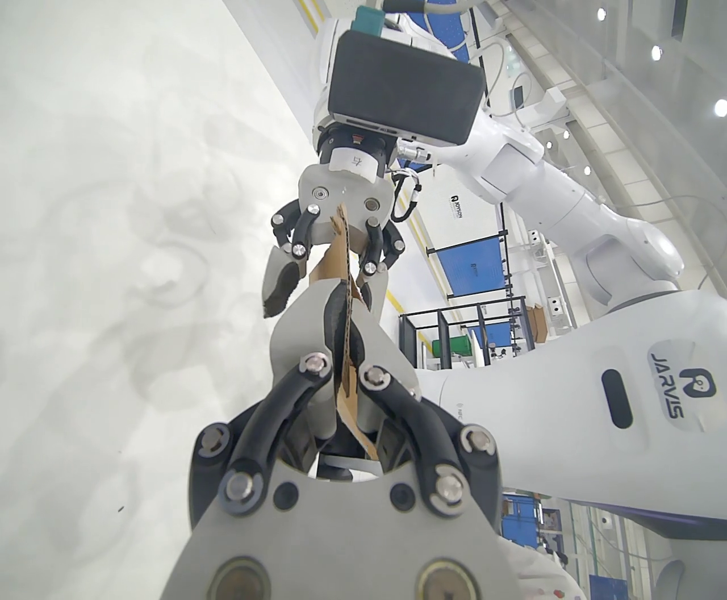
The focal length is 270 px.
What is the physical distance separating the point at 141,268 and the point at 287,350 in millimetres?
222

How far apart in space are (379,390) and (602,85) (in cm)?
580.4

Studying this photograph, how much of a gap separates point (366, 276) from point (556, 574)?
87.4 centimetres

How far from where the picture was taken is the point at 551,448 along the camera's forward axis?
35.3 centimetres

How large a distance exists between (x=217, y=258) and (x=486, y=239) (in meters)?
3.883

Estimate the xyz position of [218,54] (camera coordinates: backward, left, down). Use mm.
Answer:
(-360, 183, -354)

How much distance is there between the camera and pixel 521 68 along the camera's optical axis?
13.648 feet

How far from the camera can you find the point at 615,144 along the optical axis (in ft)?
11.372

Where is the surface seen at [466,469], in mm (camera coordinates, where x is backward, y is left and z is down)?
(-67, -30, 41)

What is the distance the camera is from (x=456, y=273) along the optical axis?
13.152ft

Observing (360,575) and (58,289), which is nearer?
(360,575)

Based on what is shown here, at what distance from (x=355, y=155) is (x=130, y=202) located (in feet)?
0.686

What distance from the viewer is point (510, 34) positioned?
4.306m

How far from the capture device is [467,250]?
374.2 centimetres

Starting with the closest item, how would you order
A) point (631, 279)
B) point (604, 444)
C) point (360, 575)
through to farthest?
1. point (360, 575)
2. point (604, 444)
3. point (631, 279)

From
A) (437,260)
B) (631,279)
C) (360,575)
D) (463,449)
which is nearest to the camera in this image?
(360,575)

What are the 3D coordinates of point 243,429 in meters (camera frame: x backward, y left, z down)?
(-0.072, 0.028, 0.034)

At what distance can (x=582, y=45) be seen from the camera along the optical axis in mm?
3488

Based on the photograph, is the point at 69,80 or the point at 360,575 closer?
the point at 360,575

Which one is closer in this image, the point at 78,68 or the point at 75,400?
the point at 75,400

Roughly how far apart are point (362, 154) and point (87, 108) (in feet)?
0.802

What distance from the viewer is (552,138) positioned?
4.356 meters

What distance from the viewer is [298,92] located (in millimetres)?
1792
